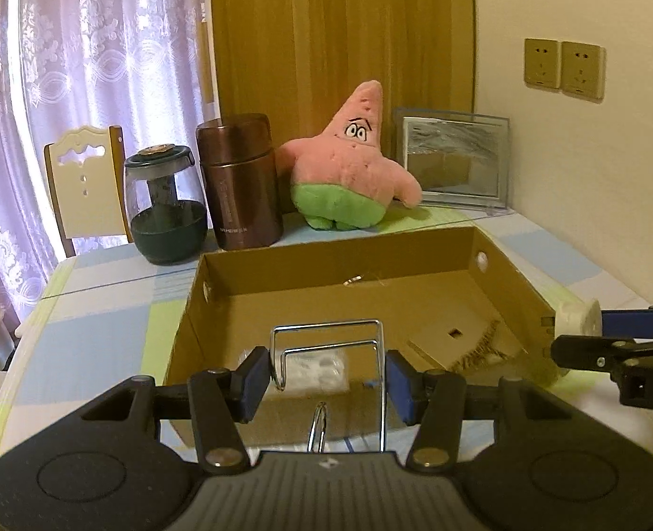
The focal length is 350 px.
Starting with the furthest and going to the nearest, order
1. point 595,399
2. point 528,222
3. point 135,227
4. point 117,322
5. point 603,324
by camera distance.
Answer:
point 528,222 → point 135,227 → point 117,322 → point 595,399 → point 603,324

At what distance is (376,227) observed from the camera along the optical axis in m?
0.554

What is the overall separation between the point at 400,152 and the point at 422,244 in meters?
0.257

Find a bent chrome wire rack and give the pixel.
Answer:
(328, 344)

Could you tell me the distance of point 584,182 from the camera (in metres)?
0.435

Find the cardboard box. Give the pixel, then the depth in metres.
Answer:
(433, 247), 0.420 metres

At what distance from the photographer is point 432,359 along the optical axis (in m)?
0.310

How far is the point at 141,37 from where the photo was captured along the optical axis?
991 mm

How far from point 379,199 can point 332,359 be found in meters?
0.320

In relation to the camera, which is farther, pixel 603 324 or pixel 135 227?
pixel 135 227

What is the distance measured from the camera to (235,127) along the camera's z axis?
439 mm

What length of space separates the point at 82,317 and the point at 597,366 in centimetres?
52.4

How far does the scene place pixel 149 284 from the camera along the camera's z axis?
1.472ft

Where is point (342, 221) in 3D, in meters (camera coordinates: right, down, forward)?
(0.025, -0.068, 0.540)

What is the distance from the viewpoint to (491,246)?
37.5 centimetres

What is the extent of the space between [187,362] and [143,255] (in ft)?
0.922

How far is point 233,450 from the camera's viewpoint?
0.062m

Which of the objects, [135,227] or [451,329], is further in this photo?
[135,227]

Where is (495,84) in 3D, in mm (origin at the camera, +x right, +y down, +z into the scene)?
(327, -351, 560)
